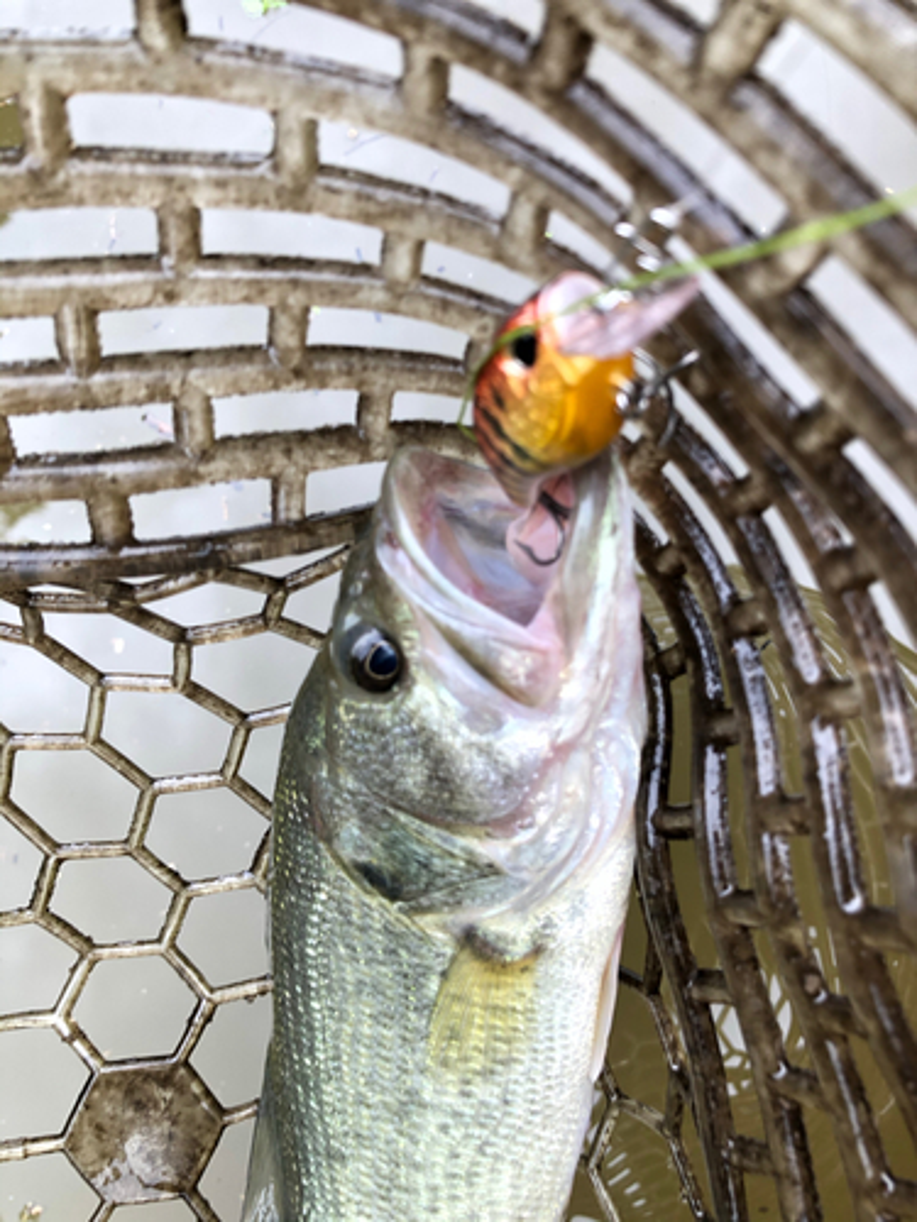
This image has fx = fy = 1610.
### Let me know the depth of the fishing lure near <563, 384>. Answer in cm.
Around 25.5 cm.

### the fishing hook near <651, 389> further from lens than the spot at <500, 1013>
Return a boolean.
False

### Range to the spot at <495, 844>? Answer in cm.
The spot at <495, 844> sits about 31.3 cm away.

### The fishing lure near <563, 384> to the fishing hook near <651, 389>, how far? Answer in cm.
Estimated: 1.6 cm.

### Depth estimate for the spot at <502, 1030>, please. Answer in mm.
Maybe 334 mm.

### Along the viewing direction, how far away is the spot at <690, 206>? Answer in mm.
257 mm or so.

